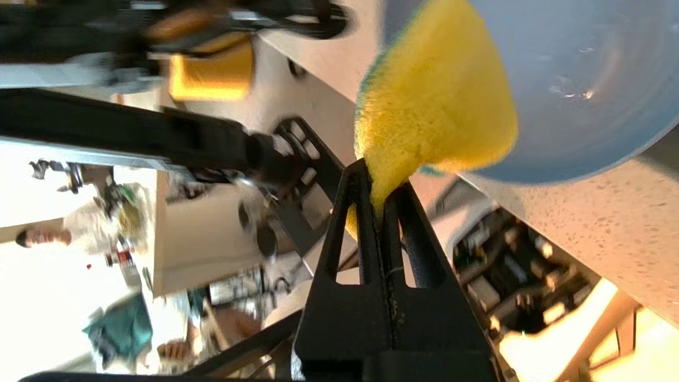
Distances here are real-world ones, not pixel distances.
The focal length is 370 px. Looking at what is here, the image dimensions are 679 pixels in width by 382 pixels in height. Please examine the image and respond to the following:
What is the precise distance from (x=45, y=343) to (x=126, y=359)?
75.2 cm

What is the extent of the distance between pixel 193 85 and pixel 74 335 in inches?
125.80

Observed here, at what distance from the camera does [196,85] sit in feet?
6.73

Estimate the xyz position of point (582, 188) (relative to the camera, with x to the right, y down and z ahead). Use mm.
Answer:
(214, -2, 324)

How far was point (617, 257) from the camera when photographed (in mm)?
312

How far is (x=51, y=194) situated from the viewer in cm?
384.7

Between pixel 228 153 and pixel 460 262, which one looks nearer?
pixel 228 153

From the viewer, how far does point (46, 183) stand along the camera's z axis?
3.83 meters

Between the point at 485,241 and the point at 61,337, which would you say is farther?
the point at 61,337

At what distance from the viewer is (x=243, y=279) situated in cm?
243.0

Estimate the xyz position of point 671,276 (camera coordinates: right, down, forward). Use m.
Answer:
(0.259, 0.067, 0.287)

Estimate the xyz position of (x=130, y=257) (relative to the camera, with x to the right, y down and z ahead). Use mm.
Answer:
(-923, 291, 1630)

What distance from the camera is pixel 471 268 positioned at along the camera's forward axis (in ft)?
3.43

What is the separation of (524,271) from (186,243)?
1360 millimetres

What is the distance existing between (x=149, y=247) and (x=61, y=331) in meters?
3.07

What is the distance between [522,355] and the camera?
1034 millimetres

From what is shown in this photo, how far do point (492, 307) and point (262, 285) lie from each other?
1.79m

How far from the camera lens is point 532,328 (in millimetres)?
1036

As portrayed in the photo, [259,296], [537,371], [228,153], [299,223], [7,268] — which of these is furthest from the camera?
[7,268]

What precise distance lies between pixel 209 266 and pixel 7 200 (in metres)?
3.29

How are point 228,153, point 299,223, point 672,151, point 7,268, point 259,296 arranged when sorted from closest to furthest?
1. point 672,151
2. point 228,153
3. point 299,223
4. point 259,296
5. point 7,268

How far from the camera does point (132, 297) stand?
3.67m
